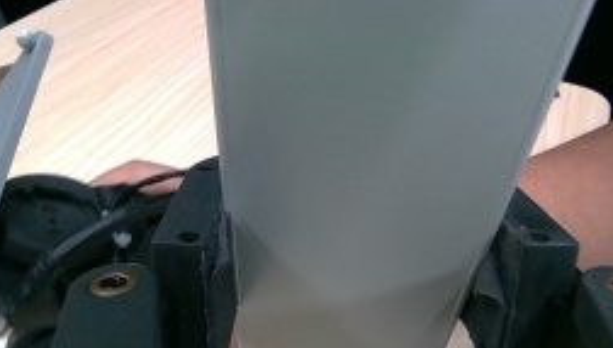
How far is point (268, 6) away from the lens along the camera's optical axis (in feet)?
0.20

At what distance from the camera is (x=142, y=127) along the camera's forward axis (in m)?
0.44

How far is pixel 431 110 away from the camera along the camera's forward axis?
6.8cm

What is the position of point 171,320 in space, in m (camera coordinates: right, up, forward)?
(-0.019, -0.021, 0.076)

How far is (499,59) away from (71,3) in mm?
650

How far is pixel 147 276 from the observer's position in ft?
0.24

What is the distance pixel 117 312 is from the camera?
64mm

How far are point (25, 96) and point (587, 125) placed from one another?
45.3cm

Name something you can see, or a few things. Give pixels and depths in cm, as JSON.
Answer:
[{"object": "long white lamp bar", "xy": [390, 125], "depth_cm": 6.9}]

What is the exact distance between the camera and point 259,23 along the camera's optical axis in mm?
62

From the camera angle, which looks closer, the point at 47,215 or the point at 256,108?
the point at 256,108

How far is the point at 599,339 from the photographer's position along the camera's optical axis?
0.07m

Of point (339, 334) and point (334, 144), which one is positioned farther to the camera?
point (339, 334)

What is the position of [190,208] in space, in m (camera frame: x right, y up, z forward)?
(-0.019, -0.006, 0.087)

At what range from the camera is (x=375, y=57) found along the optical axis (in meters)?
0.06

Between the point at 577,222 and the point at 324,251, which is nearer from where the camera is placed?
the point at 324,251

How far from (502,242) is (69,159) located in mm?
389

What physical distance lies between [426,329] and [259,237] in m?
0.04
